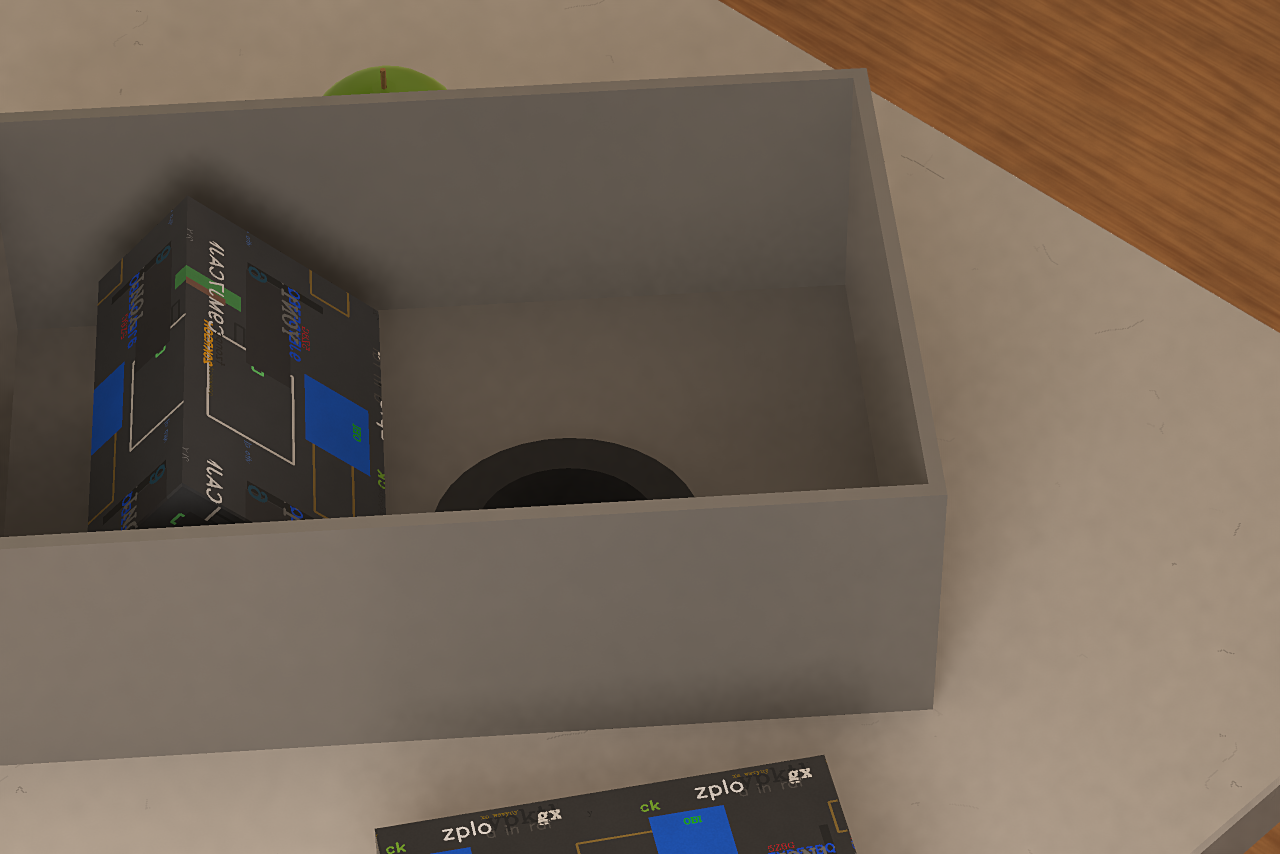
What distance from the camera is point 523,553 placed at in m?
1.430

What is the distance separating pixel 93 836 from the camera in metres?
1.463

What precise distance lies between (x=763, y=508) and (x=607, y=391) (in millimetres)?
229

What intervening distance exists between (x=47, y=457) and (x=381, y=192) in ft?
0.598

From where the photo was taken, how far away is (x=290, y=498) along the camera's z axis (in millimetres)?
1482

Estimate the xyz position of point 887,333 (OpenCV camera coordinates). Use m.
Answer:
(0.100, -0.038, 1.536)

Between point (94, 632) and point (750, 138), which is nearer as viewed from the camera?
point (94, 632)

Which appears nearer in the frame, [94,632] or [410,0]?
[94,632]

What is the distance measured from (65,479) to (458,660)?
22.9 cm

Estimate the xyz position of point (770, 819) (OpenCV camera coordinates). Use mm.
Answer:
(48, 144, 1385)

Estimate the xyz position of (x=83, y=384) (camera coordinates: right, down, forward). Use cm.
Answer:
(-24.2, -1.8, 164.5)

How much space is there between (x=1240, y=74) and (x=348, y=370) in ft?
5.558

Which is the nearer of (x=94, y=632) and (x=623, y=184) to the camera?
(x=94, y=632)

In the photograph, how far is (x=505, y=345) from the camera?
65.42 inches

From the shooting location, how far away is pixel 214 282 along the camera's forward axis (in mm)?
1536

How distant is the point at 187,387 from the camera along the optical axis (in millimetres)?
1478

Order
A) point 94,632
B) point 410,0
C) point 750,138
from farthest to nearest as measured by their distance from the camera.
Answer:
point 410,0
point 750,138
point 94,632

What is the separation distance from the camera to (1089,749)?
4.895ft

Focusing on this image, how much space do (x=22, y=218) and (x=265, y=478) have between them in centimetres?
22.0

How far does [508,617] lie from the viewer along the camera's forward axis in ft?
4.769

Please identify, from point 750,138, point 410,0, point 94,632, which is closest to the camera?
point 94,632

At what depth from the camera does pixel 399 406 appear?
163.4 cm

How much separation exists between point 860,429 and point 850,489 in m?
0.195
